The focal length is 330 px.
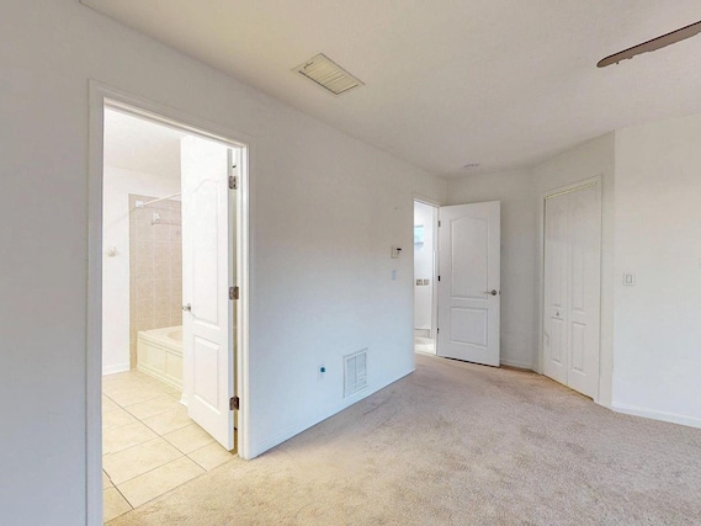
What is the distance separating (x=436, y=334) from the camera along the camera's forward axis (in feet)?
15.3

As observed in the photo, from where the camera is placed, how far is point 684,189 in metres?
2.69

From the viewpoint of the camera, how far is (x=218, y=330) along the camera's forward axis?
239 cm

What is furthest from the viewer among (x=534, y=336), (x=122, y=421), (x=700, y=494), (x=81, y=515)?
(x=534, y=336)

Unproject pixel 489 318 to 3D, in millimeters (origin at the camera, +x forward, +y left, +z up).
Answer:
(4206, -1770, -704)

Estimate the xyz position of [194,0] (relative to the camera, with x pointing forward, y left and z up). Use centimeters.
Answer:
(147, 69, 115)

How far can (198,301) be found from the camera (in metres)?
2.63

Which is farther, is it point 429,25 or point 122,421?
point 122,421

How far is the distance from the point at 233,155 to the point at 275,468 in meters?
2.08

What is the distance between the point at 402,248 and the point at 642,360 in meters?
2.36

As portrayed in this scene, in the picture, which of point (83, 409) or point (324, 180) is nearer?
point (83, 409)

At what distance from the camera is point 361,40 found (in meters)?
1.72

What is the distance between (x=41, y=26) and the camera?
4.63 feet

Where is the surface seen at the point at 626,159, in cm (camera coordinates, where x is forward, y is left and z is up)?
(288, -242, 91)

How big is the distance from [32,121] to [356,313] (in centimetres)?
244

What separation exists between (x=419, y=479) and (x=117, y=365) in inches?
153

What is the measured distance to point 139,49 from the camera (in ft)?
5.59

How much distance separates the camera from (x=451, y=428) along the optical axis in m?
2.64

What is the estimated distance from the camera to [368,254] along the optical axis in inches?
128

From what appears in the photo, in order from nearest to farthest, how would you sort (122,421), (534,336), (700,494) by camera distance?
(700,494) < (122,421) < (534,336)

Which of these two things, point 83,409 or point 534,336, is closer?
point 83,409

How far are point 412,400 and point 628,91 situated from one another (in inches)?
116

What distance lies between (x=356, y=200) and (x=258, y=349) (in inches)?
63.1
